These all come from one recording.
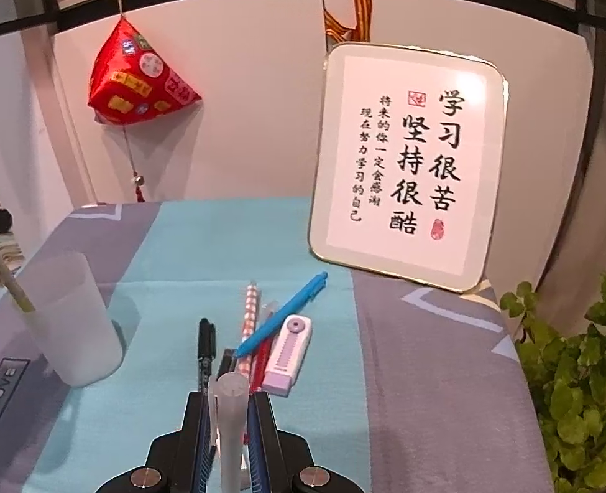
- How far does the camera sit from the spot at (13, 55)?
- 513 mm
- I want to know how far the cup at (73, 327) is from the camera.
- 244 mm
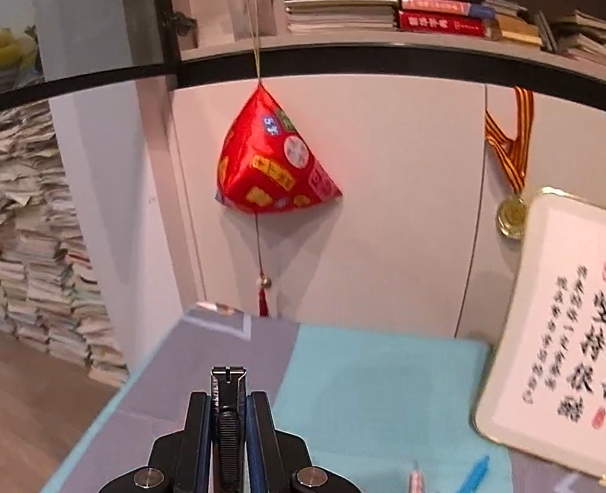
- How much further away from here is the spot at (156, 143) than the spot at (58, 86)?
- 242 mm
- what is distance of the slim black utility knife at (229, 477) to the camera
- 97 mm
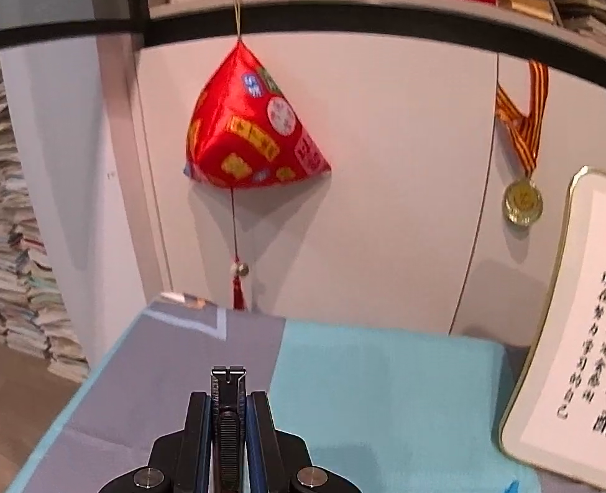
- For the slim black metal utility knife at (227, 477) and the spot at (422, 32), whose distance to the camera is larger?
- The spot at (422, 32)
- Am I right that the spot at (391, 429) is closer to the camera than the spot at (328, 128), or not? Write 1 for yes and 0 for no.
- 1
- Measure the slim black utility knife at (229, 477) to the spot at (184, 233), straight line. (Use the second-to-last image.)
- 667 mm
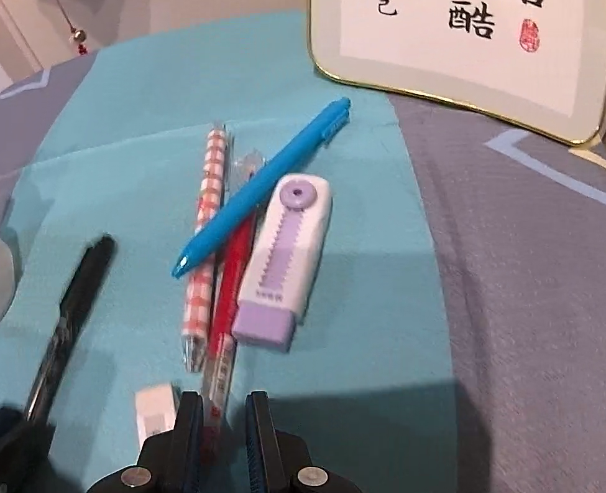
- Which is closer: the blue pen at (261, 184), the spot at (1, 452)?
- The spot at (1, 452)
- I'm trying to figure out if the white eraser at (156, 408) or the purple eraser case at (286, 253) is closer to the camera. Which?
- The white eraser
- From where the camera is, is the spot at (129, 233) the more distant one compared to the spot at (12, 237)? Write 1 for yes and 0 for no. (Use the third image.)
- 0
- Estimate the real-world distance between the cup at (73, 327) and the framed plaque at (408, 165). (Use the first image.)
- 337 mm
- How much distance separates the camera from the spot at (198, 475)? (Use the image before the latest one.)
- 71 mm
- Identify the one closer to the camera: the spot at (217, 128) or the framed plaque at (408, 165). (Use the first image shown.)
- The framed plaque at (408, 165)
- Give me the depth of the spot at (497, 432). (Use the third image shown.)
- 281 mm
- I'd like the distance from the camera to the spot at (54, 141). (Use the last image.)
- 237 mm
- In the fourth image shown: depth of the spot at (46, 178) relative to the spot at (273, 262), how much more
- 69 mm
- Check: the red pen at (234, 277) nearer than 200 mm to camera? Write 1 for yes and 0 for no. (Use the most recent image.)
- 1
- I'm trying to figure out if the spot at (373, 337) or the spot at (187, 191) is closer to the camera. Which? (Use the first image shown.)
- The spot at (373, 337)
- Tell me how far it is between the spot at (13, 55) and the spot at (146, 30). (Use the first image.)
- 269 mm
